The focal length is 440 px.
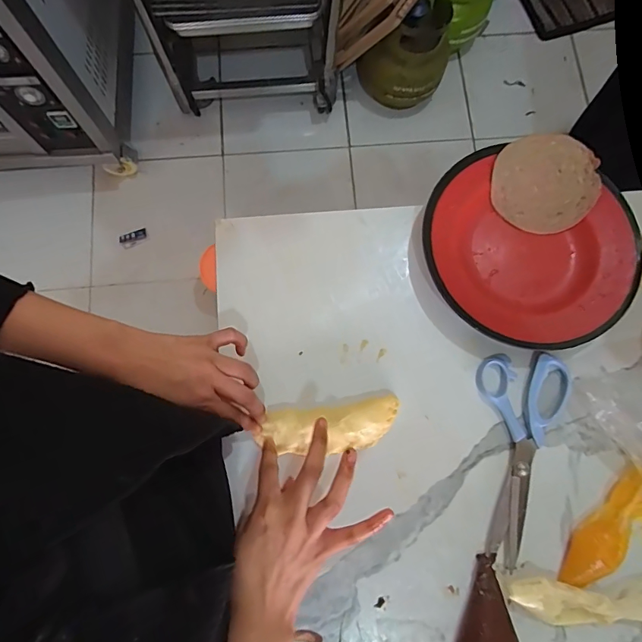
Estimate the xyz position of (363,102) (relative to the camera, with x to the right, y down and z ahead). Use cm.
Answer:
(14.1, -73.2, 147.9)

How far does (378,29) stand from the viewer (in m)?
1.203

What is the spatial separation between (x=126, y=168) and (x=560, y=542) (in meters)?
1.430

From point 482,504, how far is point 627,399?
0.158m

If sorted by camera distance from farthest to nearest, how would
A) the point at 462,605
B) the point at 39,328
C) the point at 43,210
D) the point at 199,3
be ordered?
the point at 43,210, the point at 199,3, the point at 462,605, the point at 39,328

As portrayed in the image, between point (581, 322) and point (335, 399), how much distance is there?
0.819ft

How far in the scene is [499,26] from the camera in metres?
1.531

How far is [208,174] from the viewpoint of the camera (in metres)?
1.416

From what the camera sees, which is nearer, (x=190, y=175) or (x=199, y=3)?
(x=199, y=3)

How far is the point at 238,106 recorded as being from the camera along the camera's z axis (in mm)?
1456

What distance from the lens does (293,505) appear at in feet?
1.077

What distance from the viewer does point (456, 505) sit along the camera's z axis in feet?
1.337

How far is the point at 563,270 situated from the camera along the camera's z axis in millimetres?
453

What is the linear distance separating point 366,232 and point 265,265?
0.365 feet

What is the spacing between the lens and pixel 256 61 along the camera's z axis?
1.528 meters

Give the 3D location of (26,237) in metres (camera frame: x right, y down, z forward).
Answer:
(-0.927, -0.264, 1.389)

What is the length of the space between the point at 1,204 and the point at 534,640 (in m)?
1.711

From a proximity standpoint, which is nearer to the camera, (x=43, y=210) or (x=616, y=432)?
(x=616, y=432)

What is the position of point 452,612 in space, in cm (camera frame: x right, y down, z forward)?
(11.6, 25.7, 38.8)

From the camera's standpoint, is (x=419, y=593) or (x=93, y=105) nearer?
(x=419, y=593)

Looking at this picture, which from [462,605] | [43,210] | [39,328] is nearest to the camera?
[39,328]

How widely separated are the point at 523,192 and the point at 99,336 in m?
0.434

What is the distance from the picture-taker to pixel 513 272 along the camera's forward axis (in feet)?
1.502
